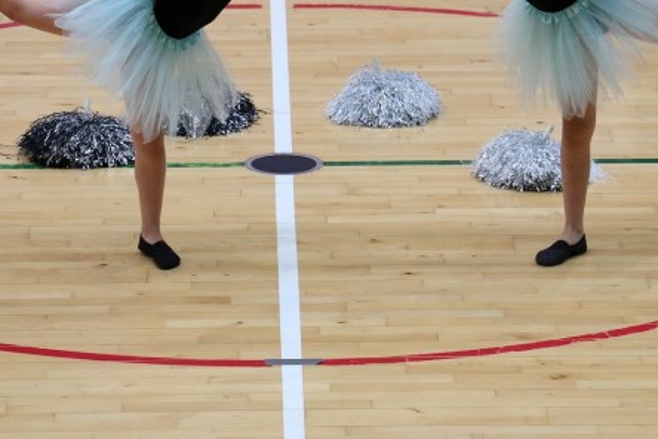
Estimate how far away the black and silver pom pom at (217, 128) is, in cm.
1328.9
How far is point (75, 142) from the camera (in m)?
12.719
